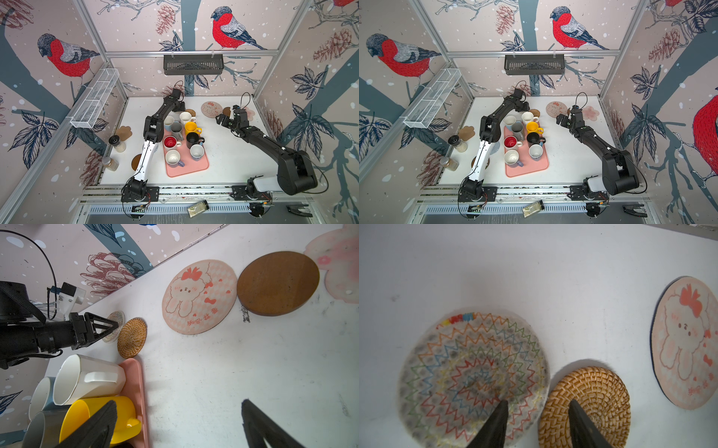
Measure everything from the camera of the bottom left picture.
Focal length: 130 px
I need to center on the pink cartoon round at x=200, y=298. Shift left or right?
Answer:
Right.
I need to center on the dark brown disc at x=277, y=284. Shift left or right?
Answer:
Right.
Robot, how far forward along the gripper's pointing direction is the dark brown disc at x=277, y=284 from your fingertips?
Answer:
6.0in ahead.
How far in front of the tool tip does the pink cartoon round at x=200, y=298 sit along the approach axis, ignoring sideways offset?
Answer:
8.6in forward.
